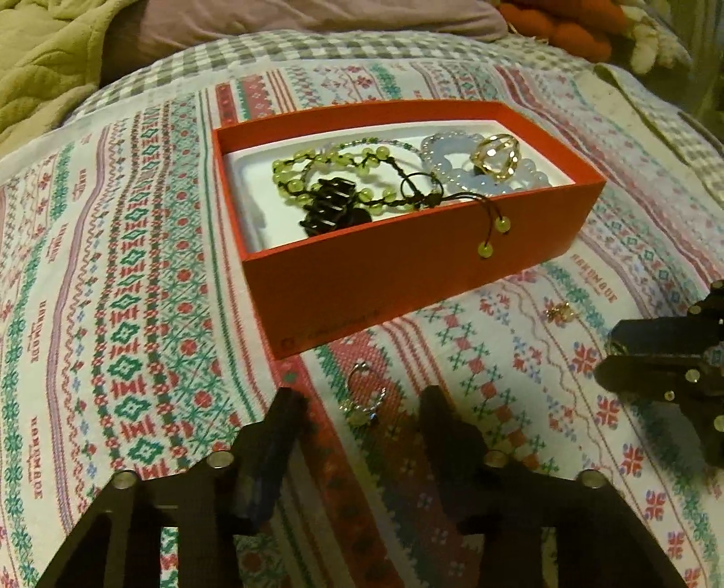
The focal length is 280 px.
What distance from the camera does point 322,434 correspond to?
0.358 feet

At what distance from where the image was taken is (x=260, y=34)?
294 millimetres

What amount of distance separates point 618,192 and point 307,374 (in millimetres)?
282

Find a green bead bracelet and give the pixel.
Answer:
(335,172)

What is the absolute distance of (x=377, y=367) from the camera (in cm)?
12.5

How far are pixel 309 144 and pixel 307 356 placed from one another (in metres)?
0.101

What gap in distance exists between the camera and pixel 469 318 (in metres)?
0.141

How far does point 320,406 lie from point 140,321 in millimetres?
92

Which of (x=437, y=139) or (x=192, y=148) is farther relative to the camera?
(x=192, y=148)

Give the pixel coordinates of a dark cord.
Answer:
(469,195)

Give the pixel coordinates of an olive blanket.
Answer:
(41,59)

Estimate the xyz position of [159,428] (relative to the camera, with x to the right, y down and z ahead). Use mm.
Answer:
(-79, 49, 101)

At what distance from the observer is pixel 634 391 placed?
3.97 inches

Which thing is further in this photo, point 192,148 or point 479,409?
point 192,148

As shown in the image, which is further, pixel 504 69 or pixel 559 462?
pixel 504 69

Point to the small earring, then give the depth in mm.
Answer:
(561, 312), 145 mm

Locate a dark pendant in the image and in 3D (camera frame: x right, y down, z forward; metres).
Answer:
[333,208], at (-0.010, -0.032, 0.107)

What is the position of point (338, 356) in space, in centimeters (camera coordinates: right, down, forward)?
(-1.0, 2.1, 12.7)

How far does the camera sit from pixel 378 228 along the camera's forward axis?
0.301 feet

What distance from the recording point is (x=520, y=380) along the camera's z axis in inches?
4.90

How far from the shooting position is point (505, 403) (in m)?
0.118

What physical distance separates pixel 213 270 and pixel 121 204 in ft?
0.345

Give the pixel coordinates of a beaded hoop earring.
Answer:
(364, 398)
